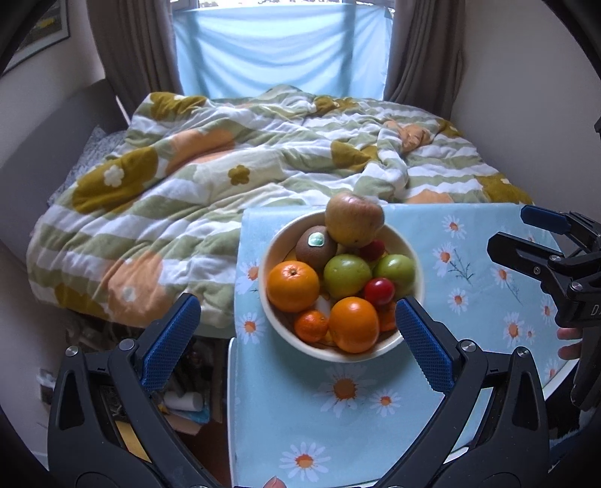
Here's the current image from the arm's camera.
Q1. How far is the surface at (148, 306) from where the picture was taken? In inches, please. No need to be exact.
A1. Around 18 inches.

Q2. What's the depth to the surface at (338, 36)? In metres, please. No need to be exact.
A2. Around 1.01 metres.

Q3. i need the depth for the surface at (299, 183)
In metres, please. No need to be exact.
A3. Around 0.66 metres.

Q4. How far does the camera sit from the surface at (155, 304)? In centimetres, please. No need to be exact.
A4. Around 46 centimetres.

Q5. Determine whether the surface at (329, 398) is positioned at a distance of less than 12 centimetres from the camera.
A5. No.

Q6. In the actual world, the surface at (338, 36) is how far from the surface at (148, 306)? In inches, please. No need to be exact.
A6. Around 62 inches.

